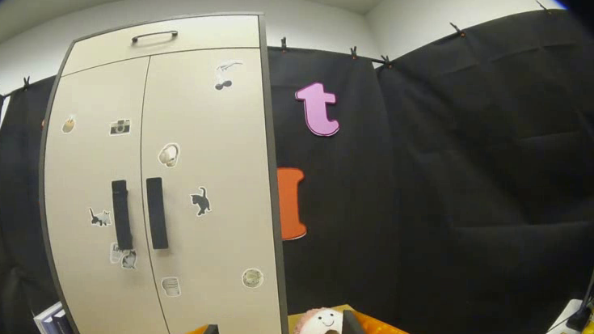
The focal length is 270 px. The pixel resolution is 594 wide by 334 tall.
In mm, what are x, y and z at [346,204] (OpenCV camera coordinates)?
(250, 206, 1271)

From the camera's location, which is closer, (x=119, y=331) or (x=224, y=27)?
(x=119, y=331)

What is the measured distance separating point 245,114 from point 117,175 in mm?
314

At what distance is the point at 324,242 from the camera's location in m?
1.210

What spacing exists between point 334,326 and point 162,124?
78.6 centimetres

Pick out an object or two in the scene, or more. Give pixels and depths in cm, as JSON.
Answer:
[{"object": "pink-and-white plush toy", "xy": [318, 331], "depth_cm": 62.9}, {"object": "cabinet", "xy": [208, 281], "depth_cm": 46.7}]

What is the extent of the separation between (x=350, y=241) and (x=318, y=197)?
30.7cm

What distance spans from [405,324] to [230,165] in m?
1.197

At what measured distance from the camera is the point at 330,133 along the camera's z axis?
130.6 centimetres

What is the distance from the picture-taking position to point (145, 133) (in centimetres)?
48.5

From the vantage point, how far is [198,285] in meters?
0.460

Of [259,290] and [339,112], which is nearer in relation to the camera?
[259,290]

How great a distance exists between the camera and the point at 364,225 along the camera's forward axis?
1.277 m

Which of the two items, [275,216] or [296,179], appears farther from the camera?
[296,179]

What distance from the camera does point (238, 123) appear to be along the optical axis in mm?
540

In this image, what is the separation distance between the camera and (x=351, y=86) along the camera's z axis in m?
1.367

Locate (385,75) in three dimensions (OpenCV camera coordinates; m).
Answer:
(0.493, -0.598, 1.320)

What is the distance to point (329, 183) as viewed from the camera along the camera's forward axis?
1.267 metres
